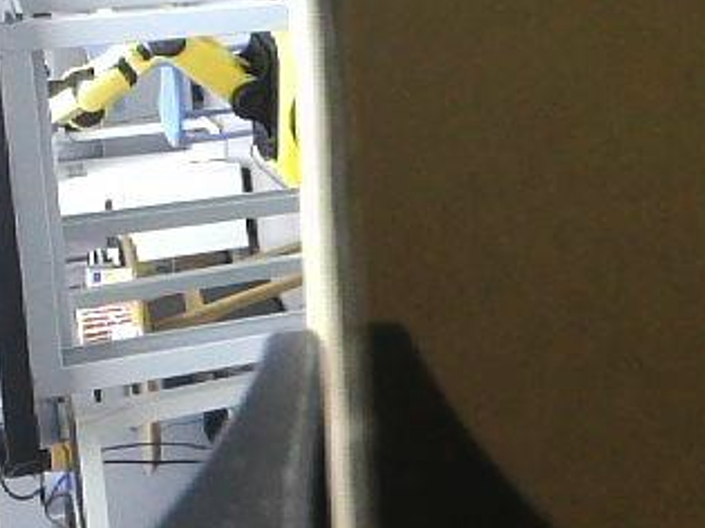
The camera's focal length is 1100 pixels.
Q: Which is the more distant of the board @ (677, 86) and the surface at (200, 159)?
A: the surface at (200, 159)
Q: Which of the surface at (236, 502) and the surface at (690, 343) is at the front, depth-wise?
A: the surface at (236, 502)
Q: How far is the surface at (104, 193) from where the picture was taken?
A: 4116 mm
Q: What's the camera's distance to the surface at (600, 412)?
A: 149 mm
Q: Tell me the distance between the camera and the surface at (395, 352).
A: 110 mm
Q: How far away does the surface at (106, 189) sit from the point where this was shot?
A: 4123 mm
Q: what's the real distance the board @ (677, 86) to the surface at (600, 412)
A: 43 mm
Q: how far the surface at (104, 193) from the surface at (395, 352)
A: 4121 mm
